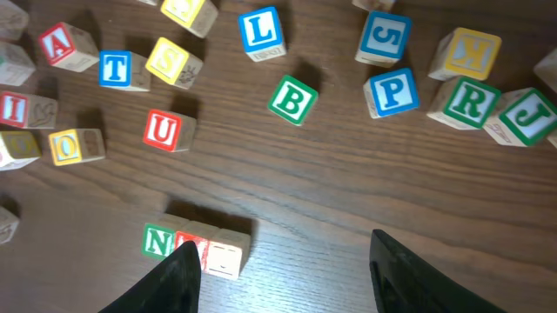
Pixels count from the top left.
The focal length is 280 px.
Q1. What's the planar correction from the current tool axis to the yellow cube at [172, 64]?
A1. Left: 86 mm, up: 42 mm

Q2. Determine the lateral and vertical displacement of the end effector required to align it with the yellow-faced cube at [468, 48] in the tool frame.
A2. Right: 134 mm, up: 58 mm

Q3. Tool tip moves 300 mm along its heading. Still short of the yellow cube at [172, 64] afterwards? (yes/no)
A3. No

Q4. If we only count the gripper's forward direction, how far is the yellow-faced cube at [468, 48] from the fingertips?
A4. 139 mm

